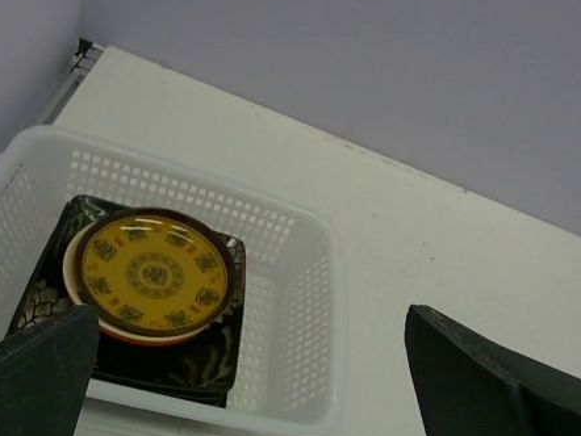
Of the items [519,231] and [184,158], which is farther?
[519,231]

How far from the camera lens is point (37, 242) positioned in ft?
1.679

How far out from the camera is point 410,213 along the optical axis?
80.5 centimetres

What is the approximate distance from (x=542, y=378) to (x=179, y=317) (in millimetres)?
391

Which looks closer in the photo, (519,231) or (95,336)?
(95,336)

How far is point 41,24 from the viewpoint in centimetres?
62.0

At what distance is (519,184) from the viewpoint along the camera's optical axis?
2.942ft

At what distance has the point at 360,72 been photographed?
78.1 centimetres

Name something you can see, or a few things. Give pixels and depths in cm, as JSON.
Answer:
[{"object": "plastic bin", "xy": [300, 318], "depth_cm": 53.4}, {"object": "pale-rimmed round dish", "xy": [79, 281], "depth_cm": 42.5}, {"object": "yellow round plate", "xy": [158, 276], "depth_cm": 47.0}, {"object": "black floral square plate", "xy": [195, 363], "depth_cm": 44.9}]

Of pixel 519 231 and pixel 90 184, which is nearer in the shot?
pixel 90 184

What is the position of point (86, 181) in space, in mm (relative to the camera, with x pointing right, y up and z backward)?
(-212, 37, -527)

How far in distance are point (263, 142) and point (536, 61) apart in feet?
1.322

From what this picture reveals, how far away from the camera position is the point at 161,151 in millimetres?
685

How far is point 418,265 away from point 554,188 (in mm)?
338

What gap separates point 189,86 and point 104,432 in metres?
0.535

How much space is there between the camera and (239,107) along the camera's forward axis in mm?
812

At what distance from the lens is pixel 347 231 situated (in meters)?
0.721

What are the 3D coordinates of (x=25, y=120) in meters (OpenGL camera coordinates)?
(-0.340, 0.125, -0.653)
